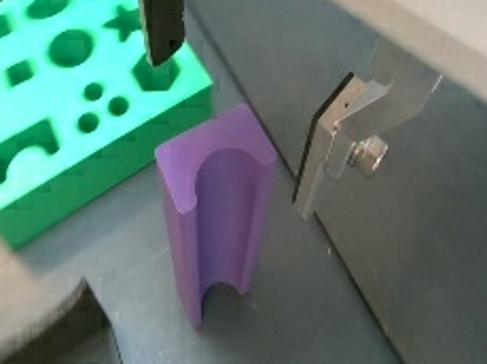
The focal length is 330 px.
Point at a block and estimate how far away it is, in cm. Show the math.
Location: (60, 100)
Opposite edges: (1, 2), (117, 182)
Apparent span = √((117 − 1)² + (182 − 2)²) = 214 px
Real span ≈ 23.5 cm
Distance from the camera = focal length × real span / apparent span = 330 × 23.5 / 214 = 36.2 cm
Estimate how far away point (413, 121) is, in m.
0.28
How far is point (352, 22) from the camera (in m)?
0.32
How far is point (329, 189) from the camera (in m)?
0.32
